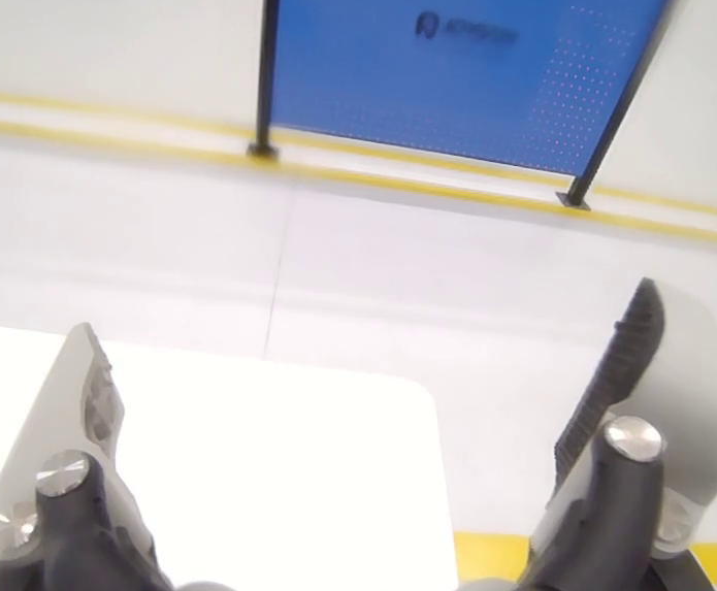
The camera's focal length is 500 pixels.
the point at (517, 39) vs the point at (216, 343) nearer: point at (216, 343)
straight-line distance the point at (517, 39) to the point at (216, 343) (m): 1.60
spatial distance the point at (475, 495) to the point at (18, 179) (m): 1.79
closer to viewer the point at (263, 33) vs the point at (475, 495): point at (475, 495)
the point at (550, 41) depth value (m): 1.88
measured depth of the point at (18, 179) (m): 1.72
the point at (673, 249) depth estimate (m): 2.06
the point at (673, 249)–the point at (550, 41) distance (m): 1.00
